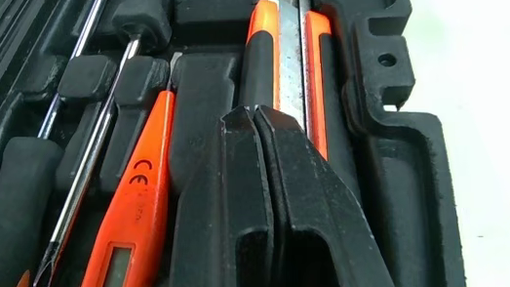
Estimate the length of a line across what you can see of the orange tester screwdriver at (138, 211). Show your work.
Physical span ~ 1.6 cm
Opposite edges: (110, 203), (165, 220)
Apparent span = sqrt((165 - 110)**2 + (220 - 203)**2) = 58 px
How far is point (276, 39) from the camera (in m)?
0.128
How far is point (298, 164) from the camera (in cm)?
7.0
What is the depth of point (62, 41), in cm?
15.5
